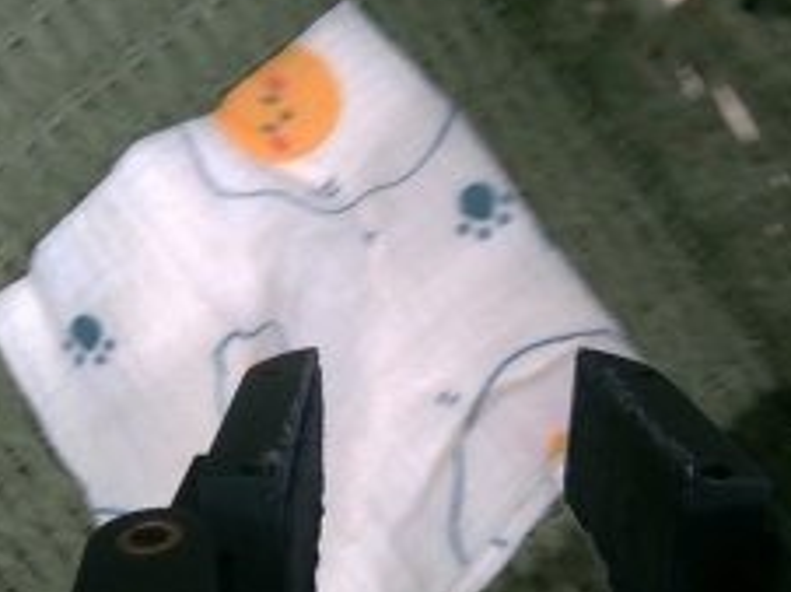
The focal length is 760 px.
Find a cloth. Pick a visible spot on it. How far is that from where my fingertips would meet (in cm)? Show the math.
Where the fingertips would meet: at (446, 415), depth ≈ 11.4 cm
Cloth: at (313, 218), depth ≈ 20.4 cm
Forward = object depth − fingertip depth = 20.4 − 11.4 = 9.0 cm
Right of the fingertips ≈ -2.8 cm
Down from the fingertips ≈ -4.7 cm
Distance = √(forward² + right² + down²) = √(9.0² + (-2.8)² + (-4.7)²) = 10.5 cm
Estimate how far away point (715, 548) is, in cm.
7.3
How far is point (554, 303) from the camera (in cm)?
20.9
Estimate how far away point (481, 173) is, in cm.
20.8
